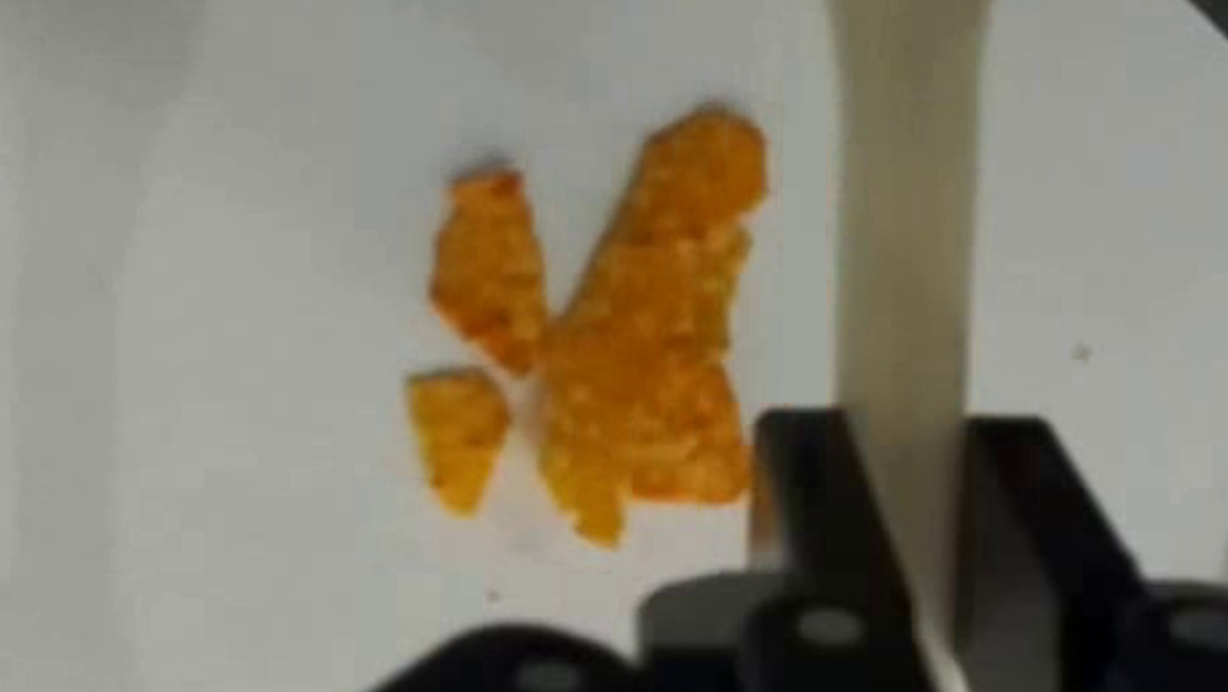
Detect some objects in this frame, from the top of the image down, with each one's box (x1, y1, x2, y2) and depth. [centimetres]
orange tortilla chip: [539, 107, 764, 544], 24.9 cm
orange tortilla chip: [429, 166, 547, 376], 23.9 cm
orange tortilla chip: [408, 367, 512, 515], 23.8 cm

